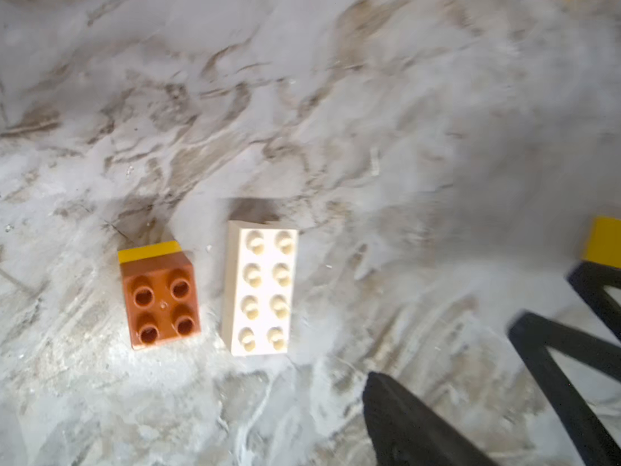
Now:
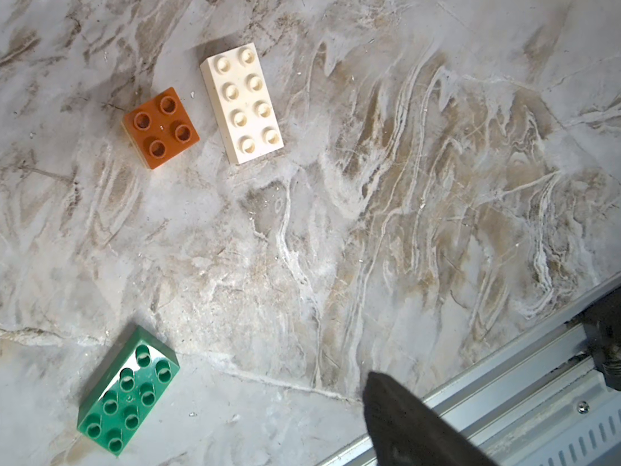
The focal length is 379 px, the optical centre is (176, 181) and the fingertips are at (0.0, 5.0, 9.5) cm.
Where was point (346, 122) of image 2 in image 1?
[357, 334]
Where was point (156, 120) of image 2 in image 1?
[159, 297]
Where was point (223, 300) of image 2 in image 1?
out of view
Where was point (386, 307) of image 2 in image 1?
out of view
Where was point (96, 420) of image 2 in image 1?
out of view
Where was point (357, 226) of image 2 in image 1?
[326, 444]
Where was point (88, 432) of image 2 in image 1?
out of view
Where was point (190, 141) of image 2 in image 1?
[188, 334]
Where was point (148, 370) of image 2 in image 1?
out of view
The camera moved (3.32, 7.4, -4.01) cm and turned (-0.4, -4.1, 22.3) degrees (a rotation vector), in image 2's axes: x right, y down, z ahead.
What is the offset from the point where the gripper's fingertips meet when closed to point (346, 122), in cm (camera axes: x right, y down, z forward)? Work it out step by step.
In image 1: (357, 334)
Lens distortion: small, but non-square pixels can throw off triangulation
Depth ≈ 26.7 cm
Right of the camera ≈ 12.0 cm
Down from the camera ≈ -3.9 cm
Offset = (right, down, depth) - fingertips = (12.0, -3.9, 26.7) - (0.0, 5.0, 9.5) = (12.0, -8.9, 17.2) cm
Would the fingertips close on that exact spot? no
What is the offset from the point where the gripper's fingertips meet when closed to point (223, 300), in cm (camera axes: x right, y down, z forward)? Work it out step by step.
In image 1: out of view, so can't triangulate
Depth ≈ 25.9 cm
Right of the camera ≈ 3.2 cm
Down from the camera ≈ 7.6 cm
Offset = (right, down, depth) - fingertips = (3.2, 7.6, 25.9) - (0.0, 5.0, 9.5) = (3.2, 2.6, 16.4) cm
Would the fingertips close on that exact spot? no
